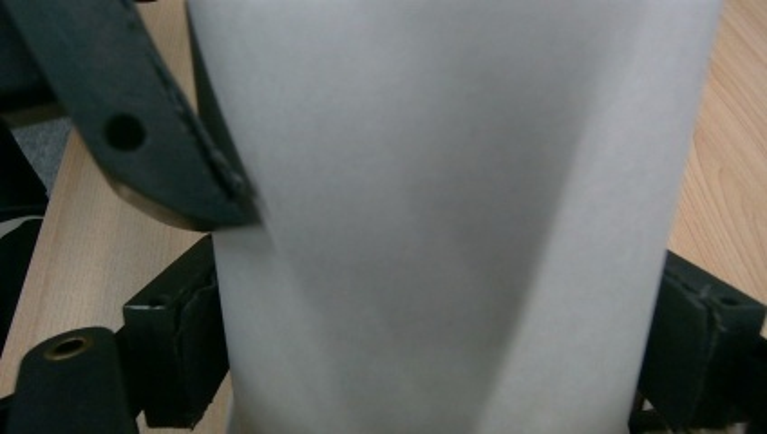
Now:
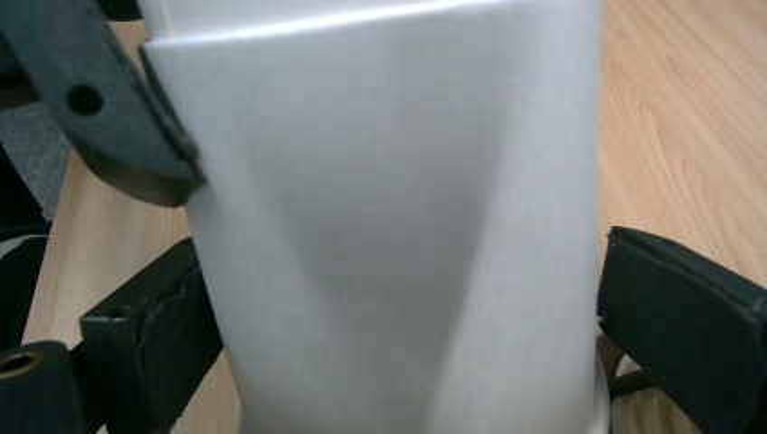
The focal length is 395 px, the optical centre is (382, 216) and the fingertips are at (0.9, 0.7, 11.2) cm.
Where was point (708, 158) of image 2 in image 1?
[747, 169]
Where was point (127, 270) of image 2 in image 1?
[123, 263]
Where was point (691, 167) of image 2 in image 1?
[729, 178]
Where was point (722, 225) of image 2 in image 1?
[761, 243]
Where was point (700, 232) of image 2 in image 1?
[737, 249]
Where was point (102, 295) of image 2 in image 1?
[95, 290]
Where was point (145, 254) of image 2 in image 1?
[142, 247]
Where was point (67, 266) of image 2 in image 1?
[59, 257]
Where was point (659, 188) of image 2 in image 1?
[693, 200]
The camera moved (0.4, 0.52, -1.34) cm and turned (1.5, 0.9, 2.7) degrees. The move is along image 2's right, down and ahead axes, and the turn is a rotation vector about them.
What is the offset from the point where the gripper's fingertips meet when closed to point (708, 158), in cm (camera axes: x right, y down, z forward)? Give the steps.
In image 1: (747, 169)
Lens distortion: small
Without the rotation = (747, 169) rotated by (-1.5, -0.9, -2.7) degrees = (732, 163)
Disparity in x = 732 - 708 = 24 px
Pixels from centre = 732 - 382 = 350 px
Depth = (focal length · move right - pixels from centre · move ahead) / disparity = (395 · 0.4 - 350 · (-1.34)) / 24 = (158 - (-469)) / 24 = 627 / 24 = 26.1 cm
Right of the camera ≈ 21.8 cm
Down from the camera ≈ -3.9 cm
From the fingertips = (right, down, depth) - fingertips = (21.8, -3.9, 26.1) - (0.9, 0.7, 11.2) = (20.9, -4.6, 14.9) cm
Between the fingers? no
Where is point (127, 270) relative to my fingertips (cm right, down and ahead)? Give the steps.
In image 1: (123, 263)
Lens distortion: small
Without the rotation = (123, 263) rotated by (-1.5, -0.9, -2.7) degrees = (116, 287)
Disparity in y = 287 - 270 = 17 px
Pixels from centre = 287 - 216 = 71 px
Depth = (focal length · move down - pixels from centre · move ahead) / disparity = (395 · 0.52 - 71 · (-1.34)) / 17 = (205.4 - (-95.14)) / 17 = 300.54 / 17 = 17.7 cm
Right of the camera = (x - centre x) · depth / focal length = (127 - 382) · 17.7 / 395 = -11.4 cm
Down from the camera = (y - centre y) · depth / focal length = (270 - 216) · 17.7 / 395 = 2.4 cm
From the fingertips = (right, down, depth) - fingertips = (-11.4, 2.4, 17.7) - (0.9, 0.7, 11.2) = (-12.3, 1.7, 6.5) cm
Between the fingers? no
